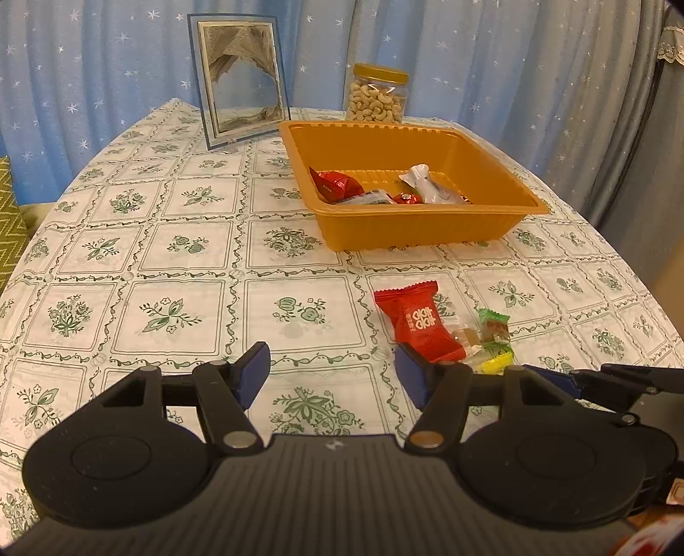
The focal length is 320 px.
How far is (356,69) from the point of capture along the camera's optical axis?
1.451ft

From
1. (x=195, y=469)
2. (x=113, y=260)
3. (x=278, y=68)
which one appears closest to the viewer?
(x=195, y=469)

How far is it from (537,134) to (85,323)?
3.750 ft

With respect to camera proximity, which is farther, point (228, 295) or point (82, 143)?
point (82, 143)

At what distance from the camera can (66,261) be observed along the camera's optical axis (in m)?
0.239

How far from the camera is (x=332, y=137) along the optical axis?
38.5 centimetres

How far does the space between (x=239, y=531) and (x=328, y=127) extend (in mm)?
407

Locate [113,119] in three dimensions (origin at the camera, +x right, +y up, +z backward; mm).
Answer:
(-587, 405, -630)

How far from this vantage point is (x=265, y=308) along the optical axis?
23.5 cm

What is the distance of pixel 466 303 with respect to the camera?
261 millimetres

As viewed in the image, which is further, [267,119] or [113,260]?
[267,119]

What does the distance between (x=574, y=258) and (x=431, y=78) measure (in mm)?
629

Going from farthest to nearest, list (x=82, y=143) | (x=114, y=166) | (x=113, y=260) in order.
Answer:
(x=82, y=143) > (x=114, y=166) > (x=113, y=260)

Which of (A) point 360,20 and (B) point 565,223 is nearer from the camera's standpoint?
(B) point 565,223

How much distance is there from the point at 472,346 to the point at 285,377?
134 millimetres

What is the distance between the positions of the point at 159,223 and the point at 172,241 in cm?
4.1

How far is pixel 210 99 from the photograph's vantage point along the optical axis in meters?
0.390

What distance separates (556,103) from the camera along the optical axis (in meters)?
0.797

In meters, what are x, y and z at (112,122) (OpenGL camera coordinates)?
(-0.593, 0.398, -0.634)

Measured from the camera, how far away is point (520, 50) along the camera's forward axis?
2.250 ft

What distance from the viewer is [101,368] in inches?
6.77

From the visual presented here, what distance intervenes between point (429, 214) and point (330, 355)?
0.137 meters

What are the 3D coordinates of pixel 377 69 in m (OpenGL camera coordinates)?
(0.069, 0.319, -0.430)
